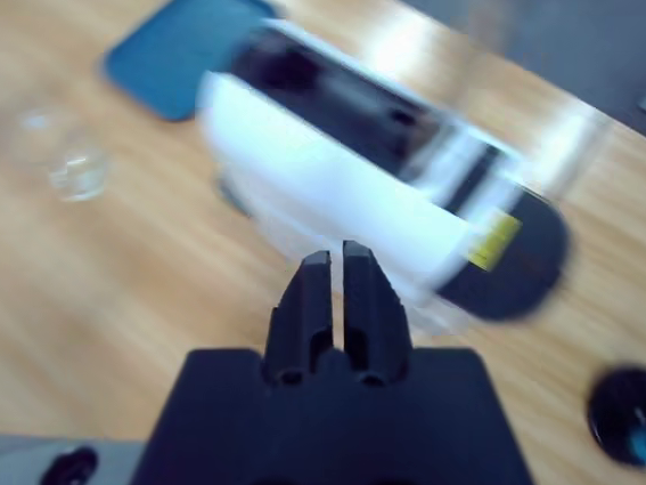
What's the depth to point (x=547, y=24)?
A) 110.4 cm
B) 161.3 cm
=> B)
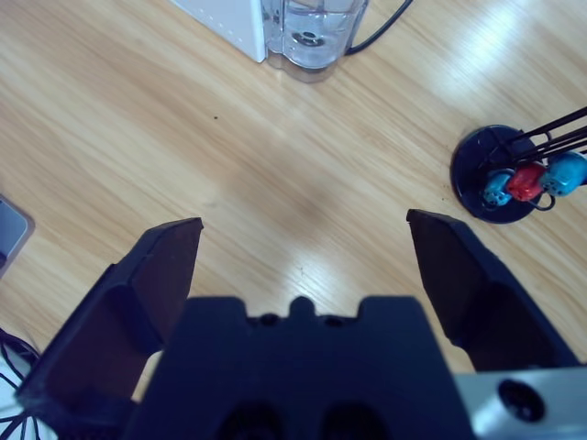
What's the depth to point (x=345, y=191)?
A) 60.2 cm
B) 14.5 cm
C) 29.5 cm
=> C)
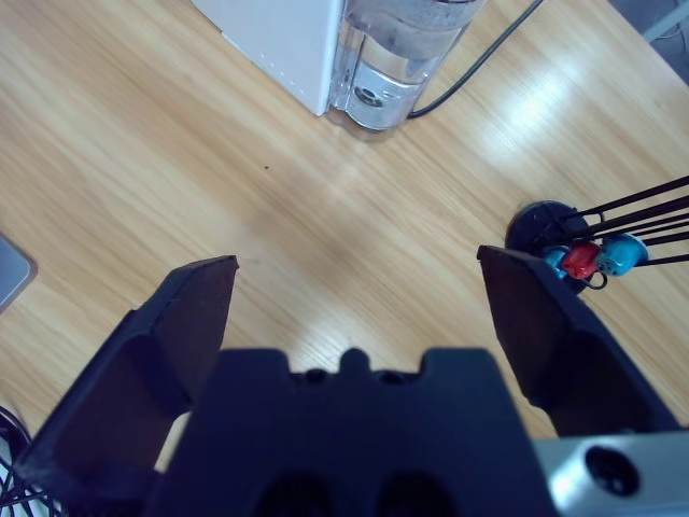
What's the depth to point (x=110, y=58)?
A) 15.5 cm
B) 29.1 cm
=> B)
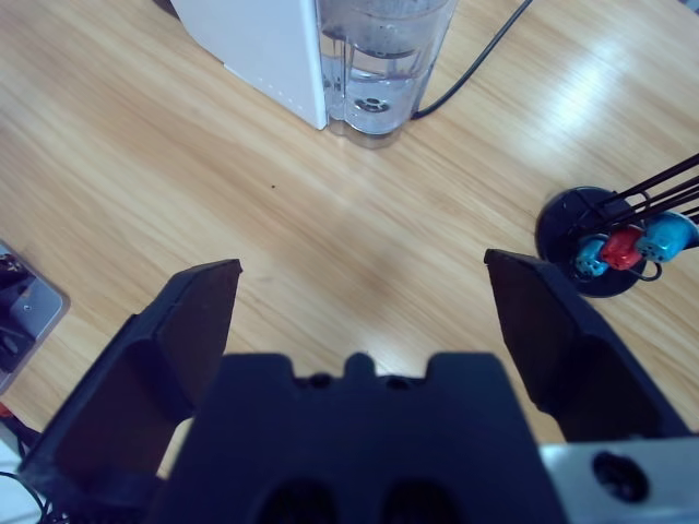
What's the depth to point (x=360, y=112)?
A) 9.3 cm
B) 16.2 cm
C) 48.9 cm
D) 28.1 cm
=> D)
